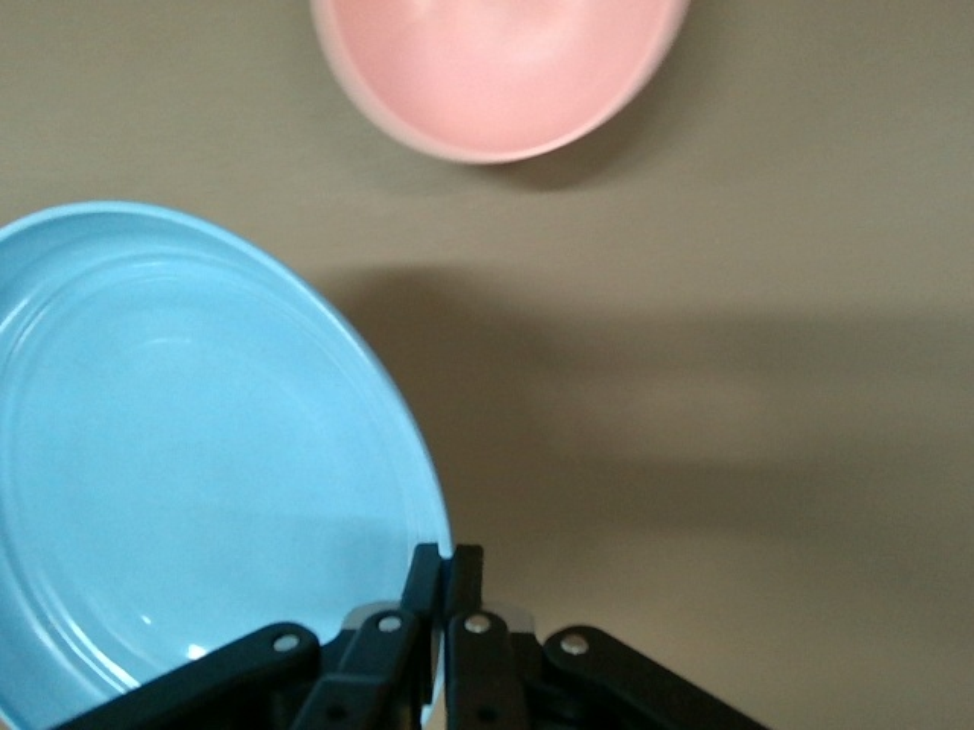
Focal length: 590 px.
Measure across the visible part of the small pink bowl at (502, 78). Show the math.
Real size: about 11.7 cm
Opposite edges: (338, 82), (647, 82)
Size in the image = 647 - 338 = 309 px
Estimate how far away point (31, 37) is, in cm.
29.9
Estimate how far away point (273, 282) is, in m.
0.168
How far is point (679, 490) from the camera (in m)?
0.294
